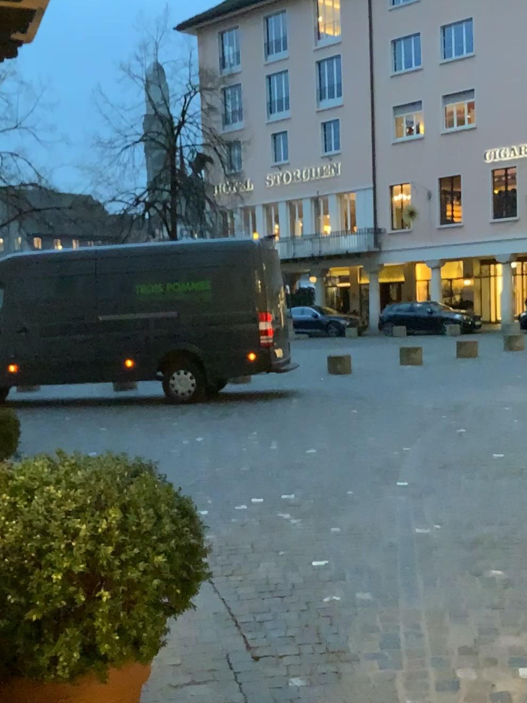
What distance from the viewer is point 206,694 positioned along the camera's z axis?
10.3ft

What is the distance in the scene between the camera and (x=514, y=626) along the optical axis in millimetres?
3651

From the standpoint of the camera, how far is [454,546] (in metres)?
4.87

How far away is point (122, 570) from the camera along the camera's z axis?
7.11 feet

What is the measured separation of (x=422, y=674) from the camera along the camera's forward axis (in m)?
3.23

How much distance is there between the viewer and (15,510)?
217 cm

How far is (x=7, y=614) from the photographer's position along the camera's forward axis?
2070 millimetres

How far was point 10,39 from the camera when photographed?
447 centimetres

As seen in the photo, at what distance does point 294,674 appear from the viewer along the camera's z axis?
3.30 meters
